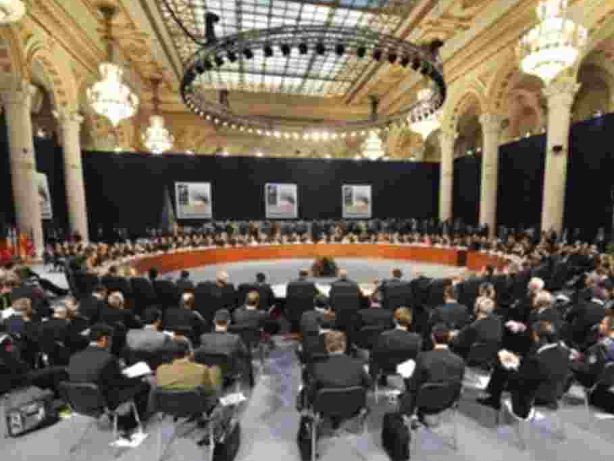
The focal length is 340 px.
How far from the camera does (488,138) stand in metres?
13.2

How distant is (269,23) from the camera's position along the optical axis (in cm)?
1179

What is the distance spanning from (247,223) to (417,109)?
9702 mm

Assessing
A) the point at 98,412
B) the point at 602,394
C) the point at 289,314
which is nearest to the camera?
the point at 98,412

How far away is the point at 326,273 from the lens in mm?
10447

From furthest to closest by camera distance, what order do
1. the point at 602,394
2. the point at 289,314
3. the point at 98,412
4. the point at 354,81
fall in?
the point at 354,81 > the point at 289,314 > the point at 602,394 > the point at 98,412

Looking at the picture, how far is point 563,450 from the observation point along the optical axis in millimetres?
2957

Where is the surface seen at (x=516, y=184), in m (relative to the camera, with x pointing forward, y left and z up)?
(13.78, -8.55, 1.87)

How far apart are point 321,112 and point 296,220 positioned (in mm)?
7270

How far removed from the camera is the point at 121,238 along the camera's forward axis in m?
14.4

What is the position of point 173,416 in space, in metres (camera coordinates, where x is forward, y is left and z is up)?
(3.20, 1.24, -1.74)

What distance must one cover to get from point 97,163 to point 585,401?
693 inches

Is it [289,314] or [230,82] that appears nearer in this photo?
[289,314]

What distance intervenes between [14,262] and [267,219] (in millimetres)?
11130

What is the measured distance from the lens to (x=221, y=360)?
11.7 feet

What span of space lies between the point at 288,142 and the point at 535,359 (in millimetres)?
21111

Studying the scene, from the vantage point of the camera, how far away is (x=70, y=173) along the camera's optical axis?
12.1 meters

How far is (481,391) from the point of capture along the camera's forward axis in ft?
13.1

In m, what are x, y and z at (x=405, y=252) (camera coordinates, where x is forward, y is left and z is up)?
(13.75, -4.00, -0.88)

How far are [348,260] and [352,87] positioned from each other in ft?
31.2

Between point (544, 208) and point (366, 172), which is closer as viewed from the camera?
point (544, 208)

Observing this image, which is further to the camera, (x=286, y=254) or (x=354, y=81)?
(x=354, y=81)

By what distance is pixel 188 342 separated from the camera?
439 centimetres
